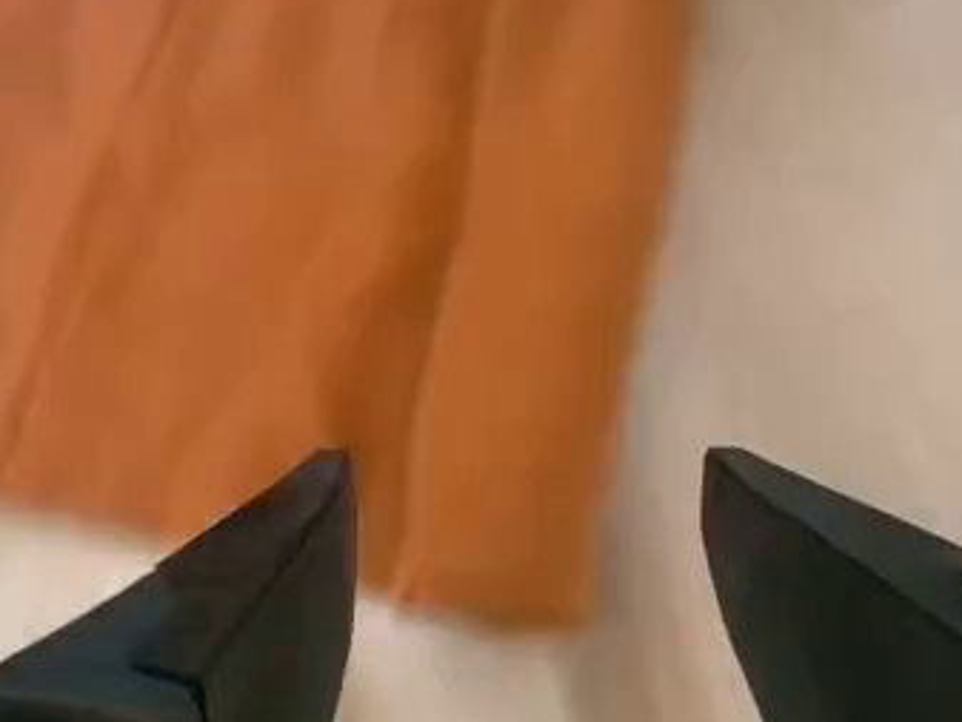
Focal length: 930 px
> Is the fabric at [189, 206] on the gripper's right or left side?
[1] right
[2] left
2
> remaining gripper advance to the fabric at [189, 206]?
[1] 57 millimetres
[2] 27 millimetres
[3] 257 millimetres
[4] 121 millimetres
4
